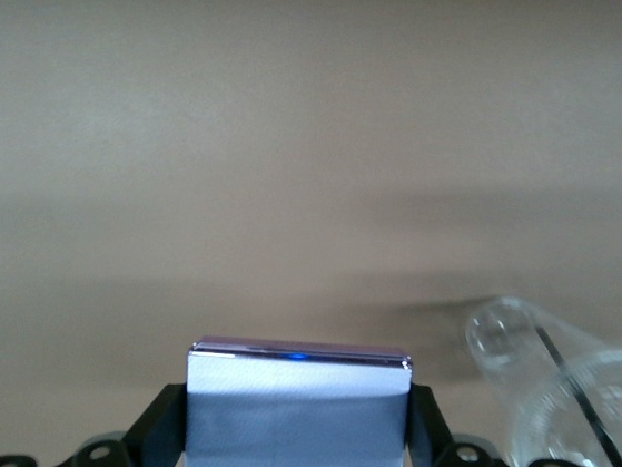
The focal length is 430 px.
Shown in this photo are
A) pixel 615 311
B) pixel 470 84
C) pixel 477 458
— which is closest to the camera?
pixel 477 458

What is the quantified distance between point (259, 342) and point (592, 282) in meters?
0.31

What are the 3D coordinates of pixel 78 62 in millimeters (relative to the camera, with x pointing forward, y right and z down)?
(323, -169, -124)

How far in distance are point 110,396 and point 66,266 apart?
0.12 m

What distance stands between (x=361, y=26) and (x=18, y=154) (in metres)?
0.27

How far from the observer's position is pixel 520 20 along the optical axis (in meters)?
0.31

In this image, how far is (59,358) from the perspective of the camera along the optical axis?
0.36m

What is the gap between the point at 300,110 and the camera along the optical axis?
0.32 m

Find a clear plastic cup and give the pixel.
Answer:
(578, 404)

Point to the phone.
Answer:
[297, 416]

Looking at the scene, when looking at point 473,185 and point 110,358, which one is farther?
point 110,358

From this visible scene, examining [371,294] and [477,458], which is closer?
[477,458]

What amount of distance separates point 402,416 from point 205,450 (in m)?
0.07

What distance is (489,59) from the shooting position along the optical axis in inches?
12.26

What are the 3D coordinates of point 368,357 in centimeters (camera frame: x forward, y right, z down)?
(13.9, 1.9, 4.0)

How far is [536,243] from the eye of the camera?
0.33 metres

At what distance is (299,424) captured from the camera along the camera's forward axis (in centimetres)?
13.8

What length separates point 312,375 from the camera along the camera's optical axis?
0.14 m

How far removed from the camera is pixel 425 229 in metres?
0.33
